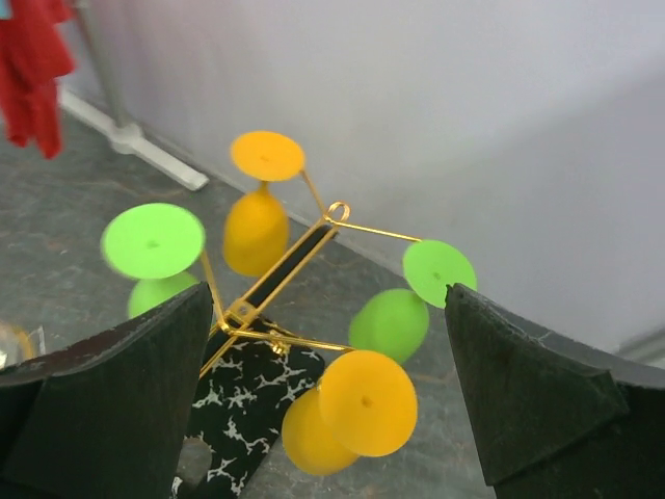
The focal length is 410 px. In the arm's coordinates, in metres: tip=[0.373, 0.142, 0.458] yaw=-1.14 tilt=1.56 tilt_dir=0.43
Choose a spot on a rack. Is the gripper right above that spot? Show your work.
Rack: pixel (251, 409)
Spot straight below the gripper: (252, 484)
Offset right in the picture ≈ -0.012 m
Offset up in the picture ≈ 0.082 m
Picture right, in the arm's axes = (cos(yaw), sin(yaw)) = (cos(-1.14), sin(-1.14)) = (0.418, -0.909)
Picture up, in the arm's axes = (-sin(yaw), cos(yaw)) = (0.909, 0.418)
Move = offset right * picture right + offset up * picture up = -0.012 * (0.418, -0.909) + 0.082 * (0.909, 0.418) = (0.070, 0.045) m
New position = tip + move = (0.373, 0.142) + (0.070, 0.045) = (0.443, 0.187) m
Length of the move = sqrt(0.070^2 + 0.045^2) = 0.083 m
Lined up (within 0.02 m)? 0.083 >= 0.02, so no
